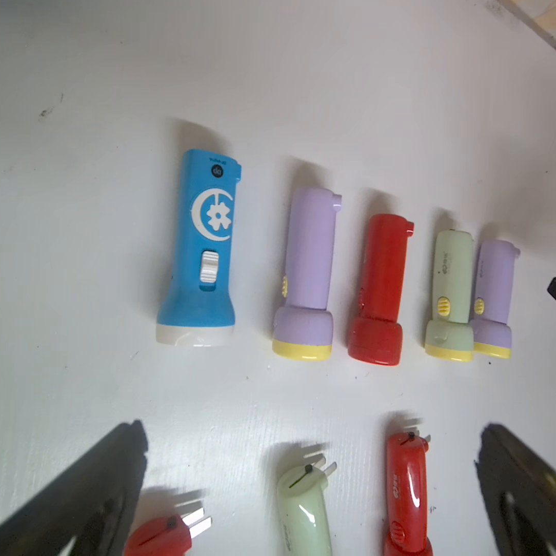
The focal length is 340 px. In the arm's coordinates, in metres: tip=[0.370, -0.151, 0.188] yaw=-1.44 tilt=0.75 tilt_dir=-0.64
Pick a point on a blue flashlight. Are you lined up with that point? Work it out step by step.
Blue flashlight: pixel (195, 321)
Spot straight below the gripper: (194, 347)
Offset right in the image ≈ 0.000 m
Offset up in the image ≈ 0.014 m
Image right, in the arm's axes = (cos(yaw), sin(yaw)) = (cos(-1.44), sin(-1.44)) = (0.130, -0.991)
Image up, in the arm's axes = (-sin(yaw), cos(yaw)) = (0.991, 0.130)
Move = offset right × image right + offset up × image up = 0.000 × (0.130, -0.991) + 0.014 × (0.991, 0.130) = (0.014, 0.002) m
Target = tip + move = (0.370, -0.151) + (0.014, 0.002) = (0.384, -0.149) m
Distance to move = √(0.014² + 0.002²) = 0.014 m
Lined up (within 0.02 m)? 0.014 < 0.02, so yes
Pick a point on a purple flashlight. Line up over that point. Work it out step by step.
Purple flashlight: pixel (304, 321)
Spot straight below the gripper: (194, 347)
Offset right in the image ≈ 0.077 m
Offset up in the image ≈ 0.006 m
Image right, in the arm's axes = (cos(yaw), sin(yaw)) = (cos(-1.44), sin(-1.44)) = (0.130, -0.991)
Image up, in the arm's axes = (-sin(yaw), cos(yaw)) = (0.991, 0.130)
Move = offset right × image right + offset up × image up = 0.077 × (0.130, -0.991) + 0.006 × (0.991, 0.130) = (0.016, -0.076) m
Target = tip + move = (0.370, -0.151) + (0.016, -0.076) = (0.386, -0.227) m
Distance to move = √(0.016² + (-0.076)²) = 0.078 m
Lined up before moving (within 0.02 m)? 0.078 ≥ 0.02, so no
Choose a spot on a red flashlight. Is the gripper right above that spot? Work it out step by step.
Red flashlight: pixel (372, 341)
Spot straight below the gripper: (194, 347)
Offset right in the image ≈ 0.145 m
Offset up in the image ≈ -0.015 m
Image right, in the arm's axes = (cos(yaw), sin(yaw)) = (cos(-1.44), sin(-1.44)) = (0.130, -0.991)
Image up, in the arm's axes = (-sin(yaw), cos(yaw)) = (0.991, 0.130)
Move = offset right × image right + offset up × image up = 0.145 × (0.130, -0.991) + (-0.015) × (0.991, 0.130) = (0.004, -0.146) m
Target = tip + move = (0.370, -0.151) + (0.004, -0.146) = (0.374, -0.297) m
Distance to move = √(0.004² + (-0.146)²) = 0.146 m
Lined up (within 0.02 m)? 0.146 ≥ 0.02, so no
